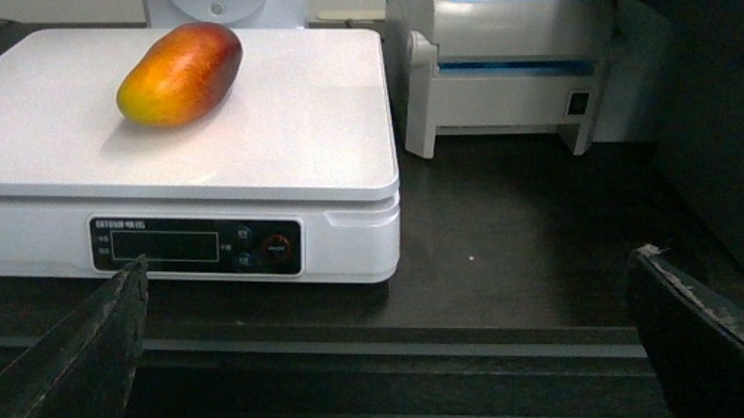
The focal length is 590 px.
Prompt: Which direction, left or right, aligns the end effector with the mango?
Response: left

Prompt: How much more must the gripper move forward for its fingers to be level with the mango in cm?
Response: 28.3

